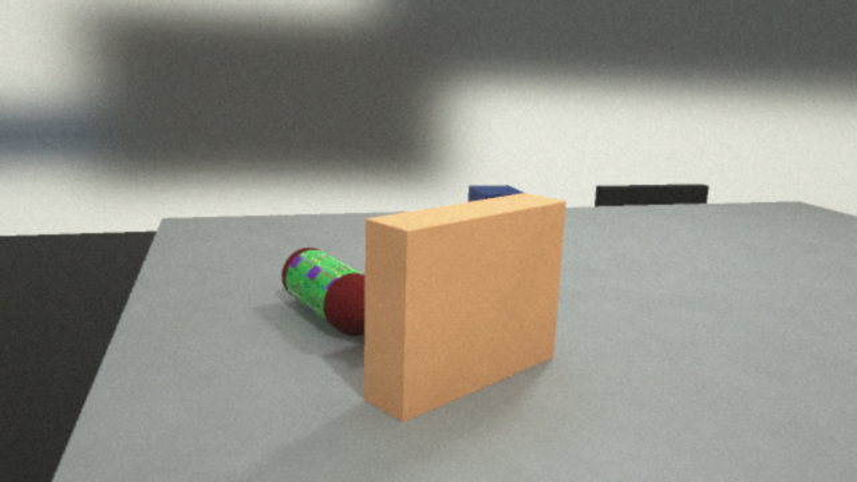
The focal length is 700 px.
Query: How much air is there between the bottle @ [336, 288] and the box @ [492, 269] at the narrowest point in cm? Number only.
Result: 6.1
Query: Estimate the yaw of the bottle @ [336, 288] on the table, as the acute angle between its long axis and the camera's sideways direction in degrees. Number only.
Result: 57
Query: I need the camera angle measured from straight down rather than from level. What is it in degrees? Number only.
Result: 76
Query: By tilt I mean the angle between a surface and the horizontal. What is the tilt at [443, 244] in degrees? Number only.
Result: 90
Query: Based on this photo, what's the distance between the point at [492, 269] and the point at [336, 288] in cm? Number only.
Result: 20.0
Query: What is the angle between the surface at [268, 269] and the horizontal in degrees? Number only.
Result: 0
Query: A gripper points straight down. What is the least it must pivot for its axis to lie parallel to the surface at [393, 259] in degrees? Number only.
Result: 0
